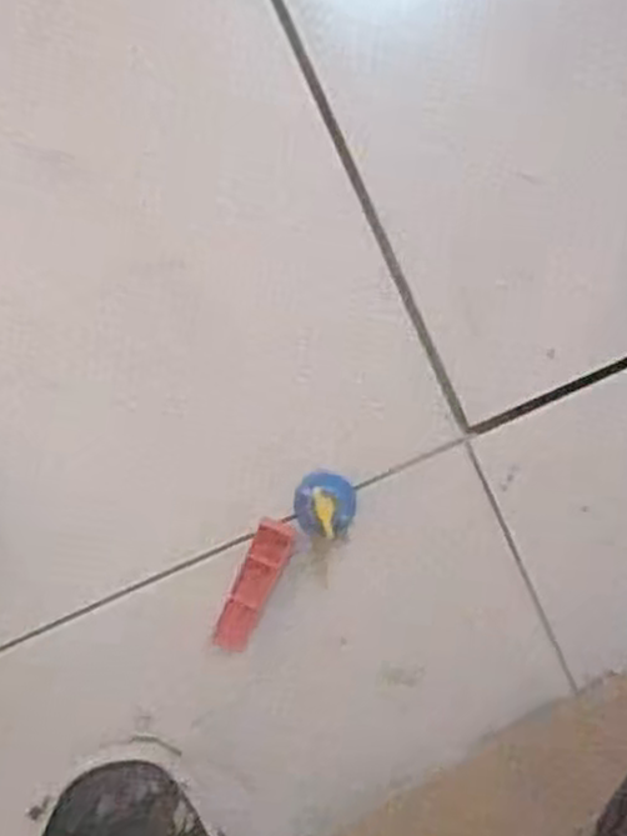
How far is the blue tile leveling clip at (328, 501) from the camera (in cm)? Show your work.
Endpoints: (325, 470), (325, 541)
Physical size ≈ 3.7 cm
Apparent size = 541 − 470 = 71 px
Focal length ≈ 920 px
Distance = focal length × physical size ÷ apparent size = 920 × 3.7 ÷ 71 = 47.9 cm
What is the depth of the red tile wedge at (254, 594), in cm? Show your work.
Endpoints: (285, 520), (221, 651)
Physical size ≈ 7.8 cm
Apparent size = √((285 − 221)² + (651 − 520)²) = 146 px
Distance = focal length × physical size ÷ apparent size = 920 × 7.8 ÷ 146 = 49.2 cm
